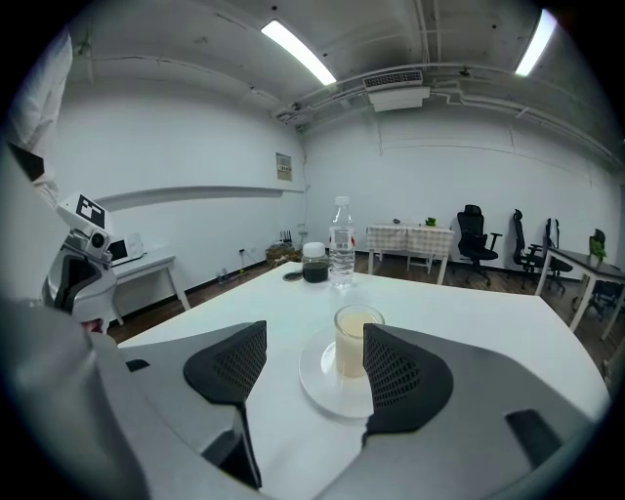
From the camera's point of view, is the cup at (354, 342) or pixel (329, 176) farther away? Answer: pixel (329, 176)
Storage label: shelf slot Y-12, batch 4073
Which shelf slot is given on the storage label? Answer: Y-12
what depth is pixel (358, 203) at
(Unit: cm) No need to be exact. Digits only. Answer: 281
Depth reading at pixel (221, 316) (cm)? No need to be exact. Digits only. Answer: 28
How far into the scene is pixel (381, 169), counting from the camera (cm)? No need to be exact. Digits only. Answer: 241
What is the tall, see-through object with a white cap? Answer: A plastic bottle
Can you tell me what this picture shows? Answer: A gripper reaches toward a glass of pale liquid on a white table, with a clear bottle and a dark-filled jar behind it and office chairs and tables around the room.
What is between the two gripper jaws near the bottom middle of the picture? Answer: It is a clear glass cup holding a pale liquid.
